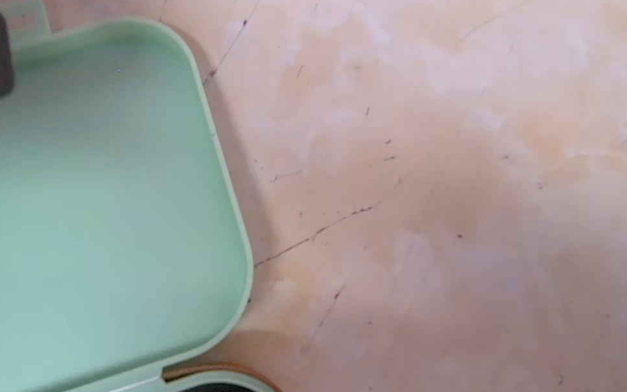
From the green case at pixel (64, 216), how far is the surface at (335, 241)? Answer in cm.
8.9 centimetres
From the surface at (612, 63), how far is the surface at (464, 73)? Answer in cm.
5.5 centimetres
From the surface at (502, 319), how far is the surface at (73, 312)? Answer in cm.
13.8 centimetres
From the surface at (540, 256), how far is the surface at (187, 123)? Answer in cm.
12.7 centimetres
